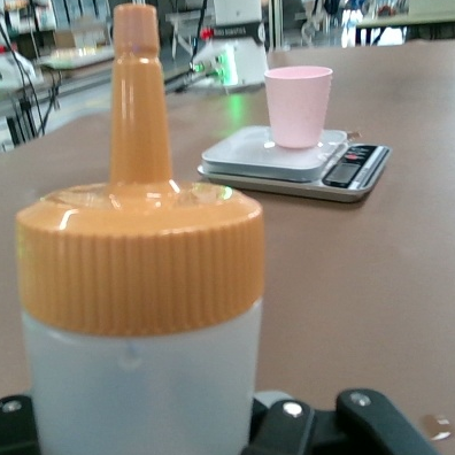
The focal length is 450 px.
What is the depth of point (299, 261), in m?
0.375
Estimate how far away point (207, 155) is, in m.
0.536
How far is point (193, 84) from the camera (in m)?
1.103
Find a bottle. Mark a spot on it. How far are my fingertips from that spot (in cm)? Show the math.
Where the fingertips would meet: at (164, 367), depth ≈ 16.4 cm
Bottle: at (139, 317), depth ≈ 7.1 cm
Forward = object depth - fingertip depth = 7.1 - 16.4 = -9.3 cm
Right of the fingertips ≈ 0.2 cm
Down from the fingertips ≈ -4.2 cm
Straight-line distance = sqrt(forward^2 + right^2 + down^2) = sqrt((-9.3)^2 + 0.2^2 + (-4.2)^2) = 10.2 cm
